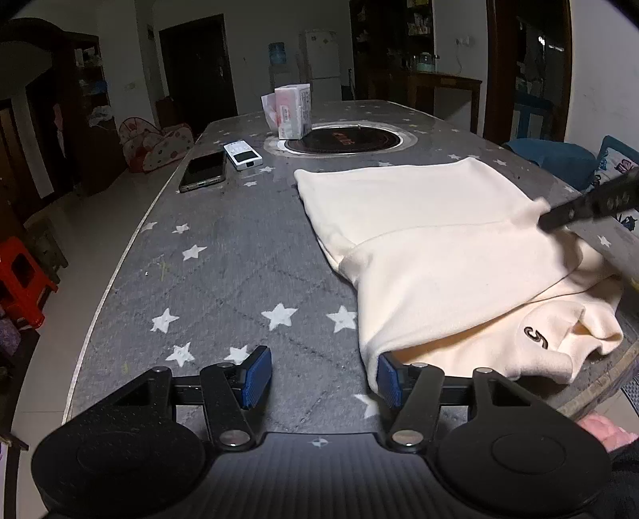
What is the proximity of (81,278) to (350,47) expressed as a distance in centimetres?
483.9

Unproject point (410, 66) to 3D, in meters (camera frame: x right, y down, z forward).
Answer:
(0.837, -2.008, 2.153)

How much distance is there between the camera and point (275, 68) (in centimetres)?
377.8

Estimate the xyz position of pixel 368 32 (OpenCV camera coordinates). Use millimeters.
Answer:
(725, -3830, 3338)

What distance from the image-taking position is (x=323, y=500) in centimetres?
4.3

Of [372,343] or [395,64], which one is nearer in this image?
[372,343]

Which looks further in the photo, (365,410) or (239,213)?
(239,213)

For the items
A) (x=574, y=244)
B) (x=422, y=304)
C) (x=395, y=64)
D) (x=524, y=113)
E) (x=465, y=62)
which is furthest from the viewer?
(x=395, y=64)

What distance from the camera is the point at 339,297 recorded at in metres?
0.214

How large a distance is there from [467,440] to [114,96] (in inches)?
180.00

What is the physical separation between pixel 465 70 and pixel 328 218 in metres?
2.845

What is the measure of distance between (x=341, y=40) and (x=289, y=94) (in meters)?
4.663

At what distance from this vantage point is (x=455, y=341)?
0.163m

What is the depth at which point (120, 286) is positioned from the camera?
24.8 cm

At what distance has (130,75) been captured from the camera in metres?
2.586

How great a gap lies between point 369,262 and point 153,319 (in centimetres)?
17.4

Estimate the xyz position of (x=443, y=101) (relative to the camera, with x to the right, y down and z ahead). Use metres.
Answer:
(1.264, -1.866, 2.483)

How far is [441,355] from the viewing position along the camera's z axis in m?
0.157

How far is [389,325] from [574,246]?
21.5 centimetres

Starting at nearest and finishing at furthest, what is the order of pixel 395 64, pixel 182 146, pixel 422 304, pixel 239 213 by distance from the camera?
pixel 422 304 < pixel 239 213 < pixel 182 146 < pixel 395 64

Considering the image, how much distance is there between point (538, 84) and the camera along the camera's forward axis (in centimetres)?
232.0

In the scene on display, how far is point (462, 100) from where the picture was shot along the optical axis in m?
2.209
